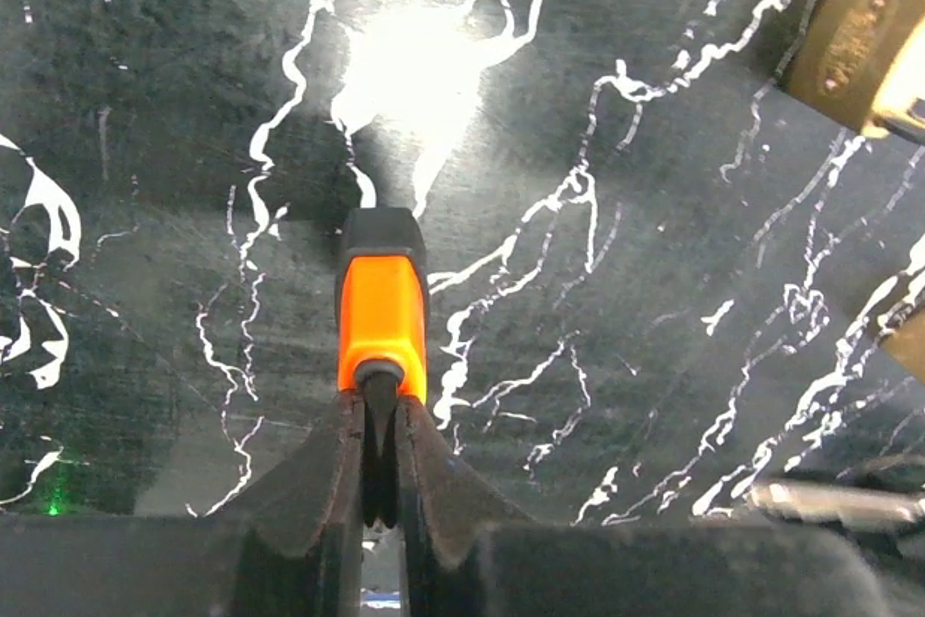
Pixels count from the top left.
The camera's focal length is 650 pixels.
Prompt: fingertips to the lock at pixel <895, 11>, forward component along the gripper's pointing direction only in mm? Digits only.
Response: 74

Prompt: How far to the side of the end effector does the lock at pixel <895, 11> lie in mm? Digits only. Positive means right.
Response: +124

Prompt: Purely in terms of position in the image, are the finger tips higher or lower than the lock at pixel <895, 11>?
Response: lower

